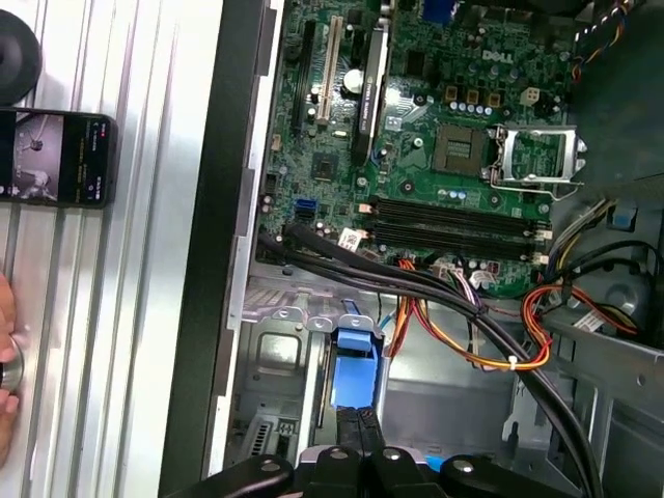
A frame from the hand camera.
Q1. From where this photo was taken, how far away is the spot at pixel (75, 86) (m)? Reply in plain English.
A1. By my estimate, the spot at pixel (75, 86) is 0.354 meters from the camera.

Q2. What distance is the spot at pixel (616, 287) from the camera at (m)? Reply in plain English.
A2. The distance from the camera to the spot at pixel (616, 287) is 0.361 meters.

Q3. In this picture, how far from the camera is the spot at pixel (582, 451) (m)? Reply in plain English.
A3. The scene depth at the spot at pixel (582, 451) is 0.240 meters.

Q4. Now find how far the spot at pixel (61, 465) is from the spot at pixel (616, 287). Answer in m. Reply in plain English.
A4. The vector from the spot at pixel (616, 287) to the spot at pixel (61, 465) has a length of 0.518 meters.

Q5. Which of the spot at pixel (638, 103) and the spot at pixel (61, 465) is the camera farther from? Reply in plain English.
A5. Of the spot at pixel (638, 103) and the spot at pixel (61, 465), the one sitting further away is the spot at pixel (61, 465).

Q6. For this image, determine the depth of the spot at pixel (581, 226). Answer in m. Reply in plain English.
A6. In camera coordinates, the spot at pixel (581, 226) has a depth of 0.337 meters.

